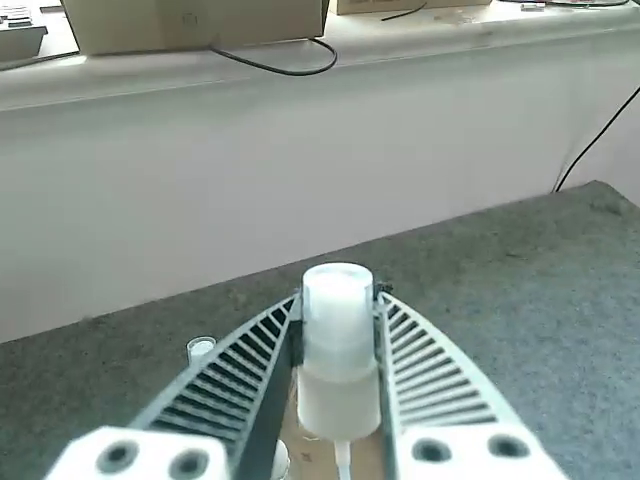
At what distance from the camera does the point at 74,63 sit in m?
0.328

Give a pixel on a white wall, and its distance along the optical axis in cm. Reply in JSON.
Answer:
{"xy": [300, 151], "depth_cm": 47.9}

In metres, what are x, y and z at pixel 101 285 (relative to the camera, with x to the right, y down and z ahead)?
(-0.228, 0.049, 0.475)

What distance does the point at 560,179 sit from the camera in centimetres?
68.2

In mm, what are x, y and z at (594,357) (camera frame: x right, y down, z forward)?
(272, 117, 447)

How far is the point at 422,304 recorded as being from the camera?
0.506 metres

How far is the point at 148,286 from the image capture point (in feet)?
1.636

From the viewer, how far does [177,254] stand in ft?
1.609

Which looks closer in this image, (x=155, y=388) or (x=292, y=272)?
(x=155, y=388)

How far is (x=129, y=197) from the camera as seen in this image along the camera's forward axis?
433mm

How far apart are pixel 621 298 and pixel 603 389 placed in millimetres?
141

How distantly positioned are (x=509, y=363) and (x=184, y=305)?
1.135 feet

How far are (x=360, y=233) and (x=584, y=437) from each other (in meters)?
0.316

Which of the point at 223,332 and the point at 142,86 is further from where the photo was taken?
the point at 223,332

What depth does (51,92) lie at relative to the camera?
1.090 feet

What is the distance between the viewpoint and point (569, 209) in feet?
2.144

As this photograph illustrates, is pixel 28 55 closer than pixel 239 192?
Yes

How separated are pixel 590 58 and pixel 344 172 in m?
0.348
